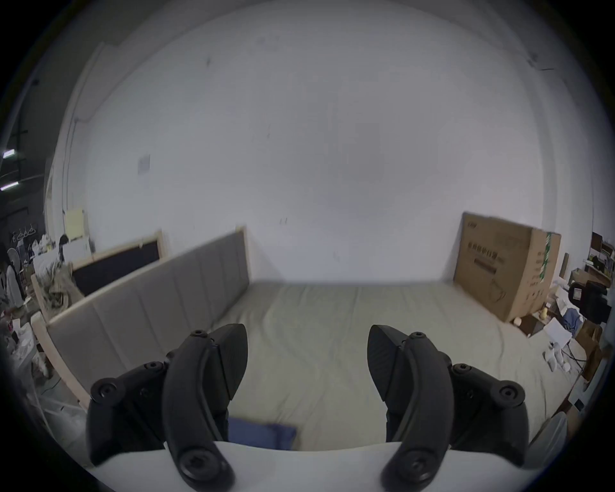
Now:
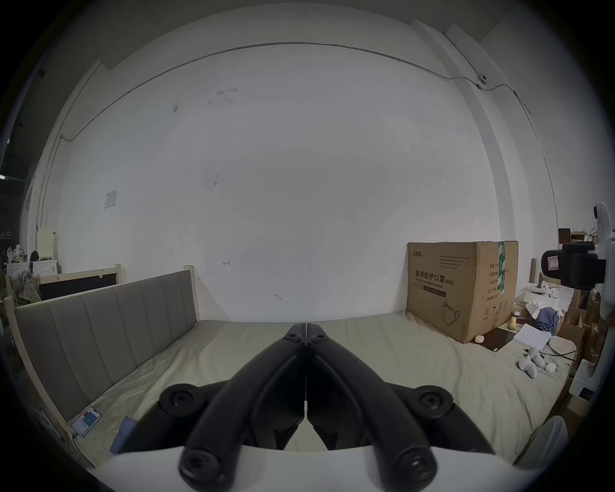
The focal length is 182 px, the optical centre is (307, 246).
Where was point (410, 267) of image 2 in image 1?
[463, 237]
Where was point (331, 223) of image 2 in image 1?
[393, 185]
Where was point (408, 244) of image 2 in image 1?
[464, 213]
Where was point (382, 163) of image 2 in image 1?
[443, 128]
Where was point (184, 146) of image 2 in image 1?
[225, 100]
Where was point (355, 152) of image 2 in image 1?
[417, 113]
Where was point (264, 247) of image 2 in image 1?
[325, 206]
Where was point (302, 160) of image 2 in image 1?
[363, 116]
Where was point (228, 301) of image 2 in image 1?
[283, 261]
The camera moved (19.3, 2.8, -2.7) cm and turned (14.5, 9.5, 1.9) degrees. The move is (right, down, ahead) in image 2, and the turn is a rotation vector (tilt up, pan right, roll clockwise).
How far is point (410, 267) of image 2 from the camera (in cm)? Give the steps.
Same point in image 1: (463, 237)
Lens distortion: too large to triangulate
Estimated depth ≈ 117.8 cm
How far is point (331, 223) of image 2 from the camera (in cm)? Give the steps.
Same point in image 1: (393, 185)
Lens distortion: too large to triangulate
Estimated depth ≈ 116.8 cm
